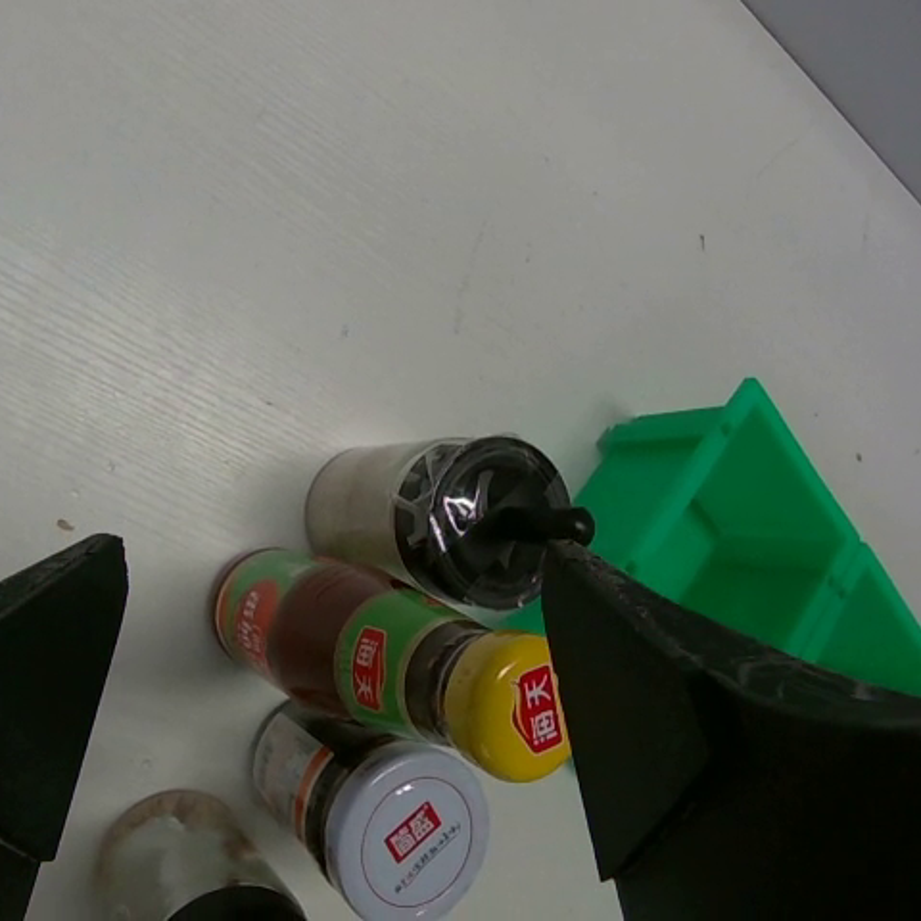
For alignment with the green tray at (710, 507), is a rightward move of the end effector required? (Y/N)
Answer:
Y
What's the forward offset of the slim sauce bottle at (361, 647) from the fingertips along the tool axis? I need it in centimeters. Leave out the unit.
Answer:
1.2
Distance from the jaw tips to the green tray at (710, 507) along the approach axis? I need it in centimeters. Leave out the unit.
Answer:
18.7
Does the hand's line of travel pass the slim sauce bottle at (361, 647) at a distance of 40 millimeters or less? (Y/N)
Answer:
N
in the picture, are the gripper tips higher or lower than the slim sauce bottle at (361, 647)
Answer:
higher
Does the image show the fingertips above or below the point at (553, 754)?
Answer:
above
